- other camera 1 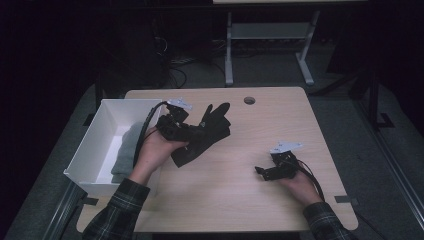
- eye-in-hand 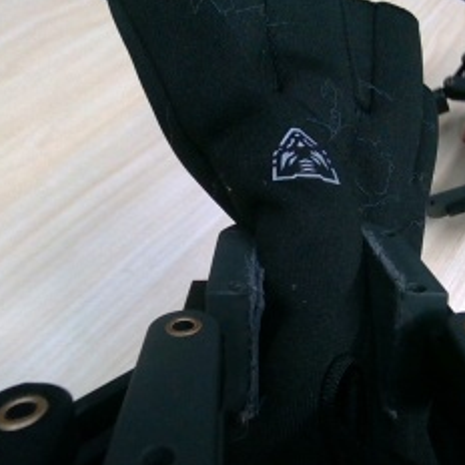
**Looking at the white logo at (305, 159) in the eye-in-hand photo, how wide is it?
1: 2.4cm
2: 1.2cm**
2

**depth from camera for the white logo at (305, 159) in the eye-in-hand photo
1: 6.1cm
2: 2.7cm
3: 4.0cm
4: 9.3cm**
4

